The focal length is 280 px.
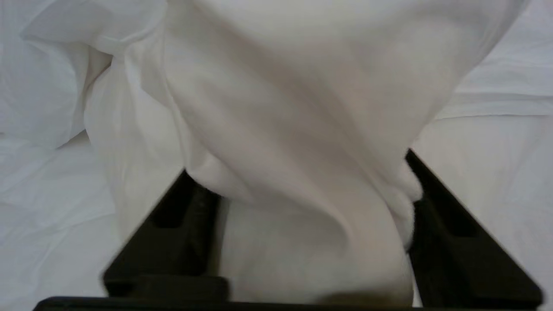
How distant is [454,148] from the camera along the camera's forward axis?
0.843 feet

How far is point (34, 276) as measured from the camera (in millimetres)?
308

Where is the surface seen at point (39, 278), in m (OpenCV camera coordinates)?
(-0.256, 0.127, 0.306)

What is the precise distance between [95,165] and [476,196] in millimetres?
452

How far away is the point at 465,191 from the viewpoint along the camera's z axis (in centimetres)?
23.7

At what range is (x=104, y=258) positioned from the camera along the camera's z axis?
312 millimetres

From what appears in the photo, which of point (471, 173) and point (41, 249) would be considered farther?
point (41, 249)

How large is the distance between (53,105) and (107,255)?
0.177m

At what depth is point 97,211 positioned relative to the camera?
351 mm

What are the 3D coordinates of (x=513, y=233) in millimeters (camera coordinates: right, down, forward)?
(243, 74, 286)

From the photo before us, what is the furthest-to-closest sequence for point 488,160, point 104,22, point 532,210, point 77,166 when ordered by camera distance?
1. point 77,166
2. point 532,210
3. point 488,160
4. point 104,22

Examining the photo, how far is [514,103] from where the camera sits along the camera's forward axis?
26.0cm

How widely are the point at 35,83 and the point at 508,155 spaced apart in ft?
1.564

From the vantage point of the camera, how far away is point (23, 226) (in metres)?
0.348

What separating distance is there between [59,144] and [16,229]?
114mm

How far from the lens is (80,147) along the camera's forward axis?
41.8 cm

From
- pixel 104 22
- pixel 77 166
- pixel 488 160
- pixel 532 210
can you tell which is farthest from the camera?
pixel 77 166

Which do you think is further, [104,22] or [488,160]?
[488,160]

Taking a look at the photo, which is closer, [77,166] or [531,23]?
[531,23]

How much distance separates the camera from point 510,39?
0.259 m

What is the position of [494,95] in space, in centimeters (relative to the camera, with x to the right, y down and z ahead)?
(20.1, -6.1, 25.8)

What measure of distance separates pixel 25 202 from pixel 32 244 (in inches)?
2.80

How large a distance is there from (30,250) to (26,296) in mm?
56
